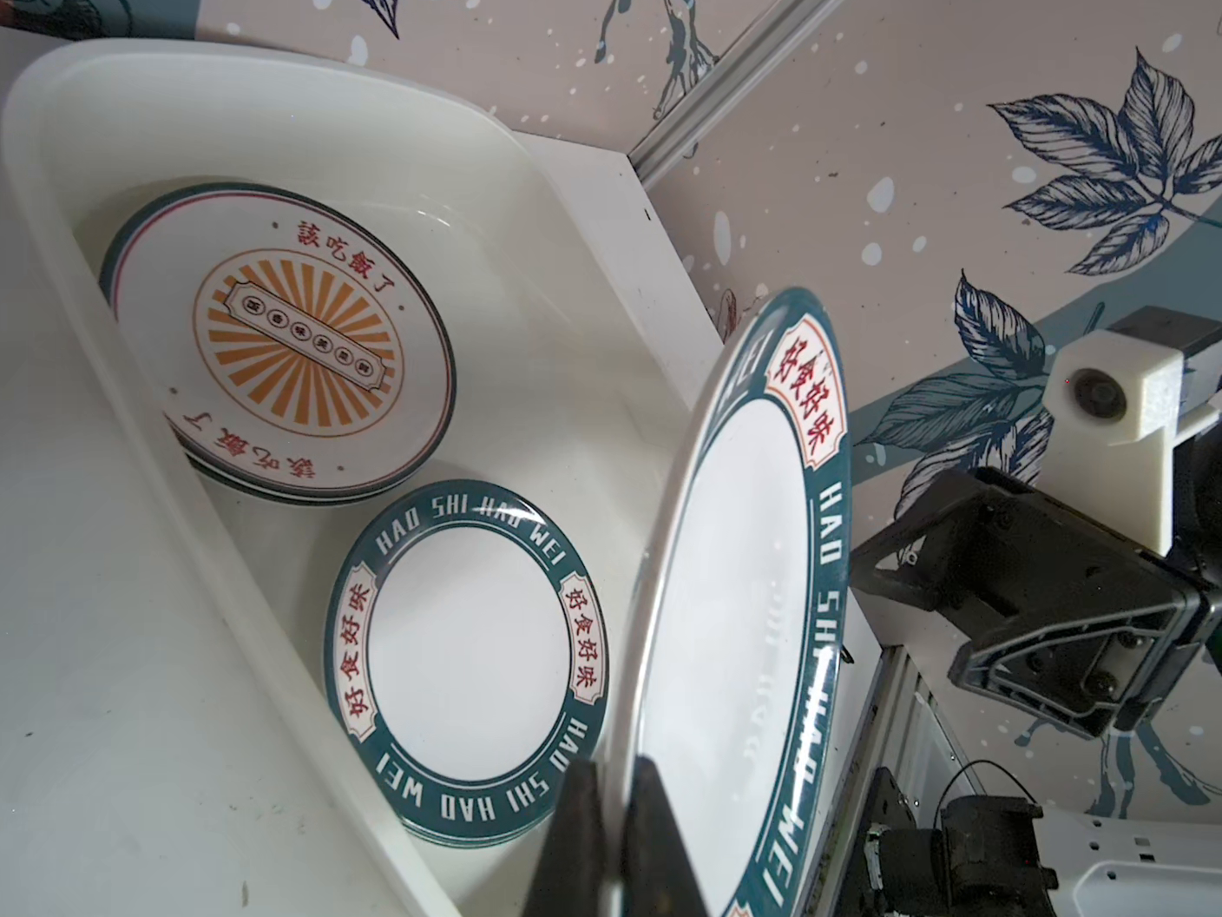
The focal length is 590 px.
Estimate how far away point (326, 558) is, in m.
0.308
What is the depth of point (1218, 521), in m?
0.256
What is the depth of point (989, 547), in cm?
27.1
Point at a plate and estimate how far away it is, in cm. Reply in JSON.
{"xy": [278, 319], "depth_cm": 33.0}
